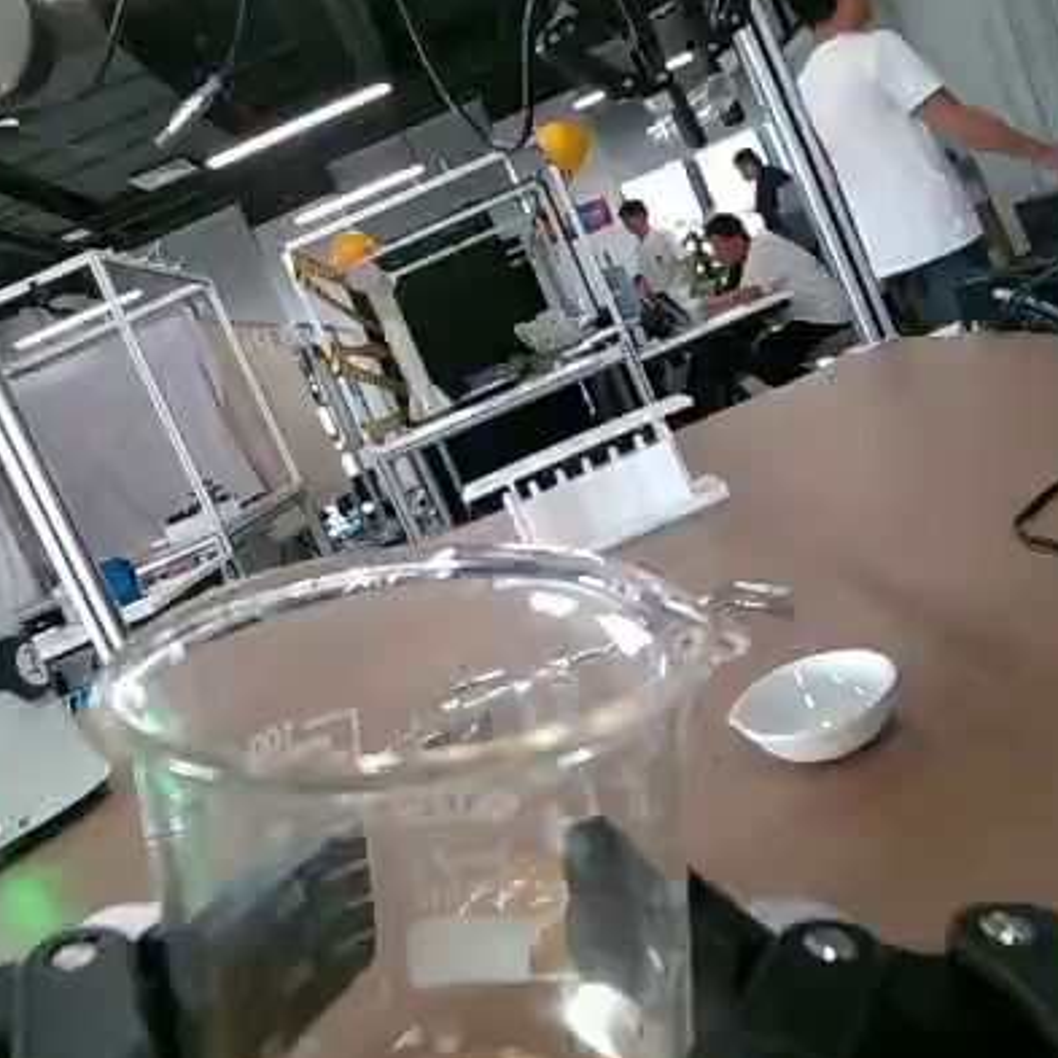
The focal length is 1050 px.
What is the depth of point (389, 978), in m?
0.094
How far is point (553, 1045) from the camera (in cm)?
9.7
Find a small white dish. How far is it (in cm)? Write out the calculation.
Location: (819, 706)
Edge pixels: (730, 719), (896, 698)
Span in pixels = sqrt((896 - 730)^2 + (719 - 698)^2) = 167 px
Physical span ≈ 6.7 cm
Depth = focal length * physical span / span in pixels = 1050 * 6.7 / 167 = 42.1 cm
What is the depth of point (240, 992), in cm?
9.8
